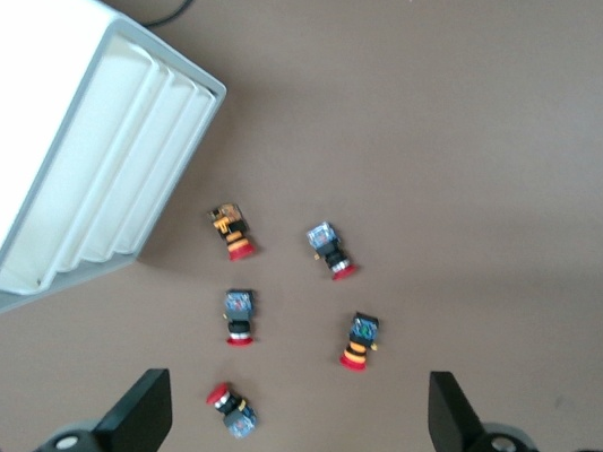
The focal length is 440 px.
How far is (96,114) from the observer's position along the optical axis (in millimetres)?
397

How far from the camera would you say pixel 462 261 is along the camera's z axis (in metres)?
0.604

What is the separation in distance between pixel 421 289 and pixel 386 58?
1.063 feet

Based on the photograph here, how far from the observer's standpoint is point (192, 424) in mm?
681

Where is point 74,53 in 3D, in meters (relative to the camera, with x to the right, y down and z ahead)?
(-0.175, -0.133, 0.347)

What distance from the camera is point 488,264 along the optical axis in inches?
23.62

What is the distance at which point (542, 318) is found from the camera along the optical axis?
1.963 ft

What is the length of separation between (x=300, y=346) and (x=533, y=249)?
1.179 ft

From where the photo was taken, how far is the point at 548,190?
0.580 meters

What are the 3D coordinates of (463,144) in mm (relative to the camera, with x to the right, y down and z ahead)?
(221, -112, 587)

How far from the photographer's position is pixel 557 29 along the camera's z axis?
0.556 metres

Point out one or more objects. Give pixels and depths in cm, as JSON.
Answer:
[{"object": "rack", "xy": [75, 157], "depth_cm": 40.5}]

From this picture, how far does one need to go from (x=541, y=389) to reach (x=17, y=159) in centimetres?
68.9

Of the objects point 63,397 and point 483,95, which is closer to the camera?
point 483,95

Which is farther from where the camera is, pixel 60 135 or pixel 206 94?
pixel 206 94

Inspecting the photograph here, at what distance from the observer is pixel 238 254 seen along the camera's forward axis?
0.608m

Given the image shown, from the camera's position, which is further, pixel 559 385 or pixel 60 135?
pixel 559 385

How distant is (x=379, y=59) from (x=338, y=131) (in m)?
0.111
